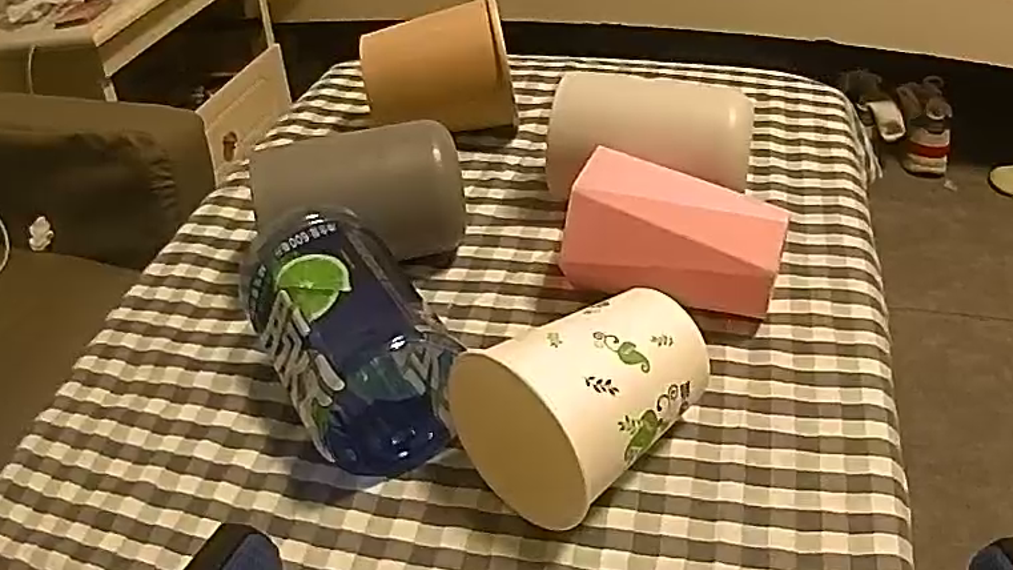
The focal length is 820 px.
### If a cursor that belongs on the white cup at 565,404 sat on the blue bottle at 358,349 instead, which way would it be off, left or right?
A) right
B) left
B

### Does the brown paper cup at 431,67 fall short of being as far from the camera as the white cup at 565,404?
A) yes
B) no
B

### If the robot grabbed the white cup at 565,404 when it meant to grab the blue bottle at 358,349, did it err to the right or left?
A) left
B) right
B

